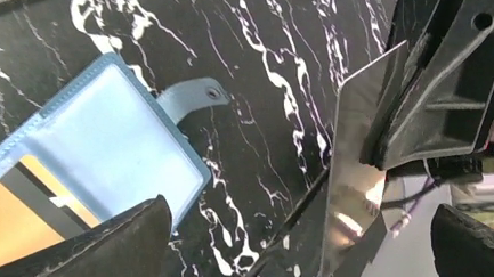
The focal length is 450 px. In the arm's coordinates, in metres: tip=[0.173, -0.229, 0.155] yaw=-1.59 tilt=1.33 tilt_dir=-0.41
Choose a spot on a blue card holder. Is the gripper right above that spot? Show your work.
Blue card holder: pixel (102, 137)
Where the gripper would land: (72, 224)
Error right in the picture ~ 0.010 m
Error up in the picture ~ 0.046 m
Picture right, in the arm's axes = (cos(yaw), sin(yaw)) = (cos(-1.59), sin(-1.59)) = (-0.019, -1.000)
Picture up, in the arm's axes = (-sin(yaw), cos(yaw)) = (1.000, -0.019)
Move = error right * picture right + error up * picture up = 0.010 * (-0.019, -1.000) + 0.046 * (1.000, -0.019) = (0.046, -0.011) m
Goal = tip + move = (0.173, -0.229) + (0.046, -0.011) = (0.219, -0.240) m
Length of the move = sqrt(0.046**2 + (-0.011)**2) = 0.047 m
Lined up (within 0.02 m)? 0.047 >= 0.02, so no
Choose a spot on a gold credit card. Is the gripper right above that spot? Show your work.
Gold credit card: pixel (26, 212)
Where the gripper would land: (72, 224)
Error right in the picture ~ -0.023 m
Error up in the picture ~ 0.003 m
Picture right, in the arm's axes = (cos(yaw), sin(yaw)) = (cos(-1.59), sin(-1.59)) = (-0.019, -1.000)
Picture up, in the arm's axes = (-sin(yaw), cos(yaw)) = (1.000, -0.019)
Move = error right * picture right + error up * picture up = -0.023 * (-0.019, -1.000) + 0.003 * (1.000, -0.019) = (0.003, 0.023) m
Goal = tip + move = (0.173, -0.229) + (0.003, 0.023) = (0.176, -0.206) m
Length of the move = sqrt(0.003**2 + 0.023**2) = 0.023 m
Lined up (within 0.02 m)? 0.023 >= 0.02, so no
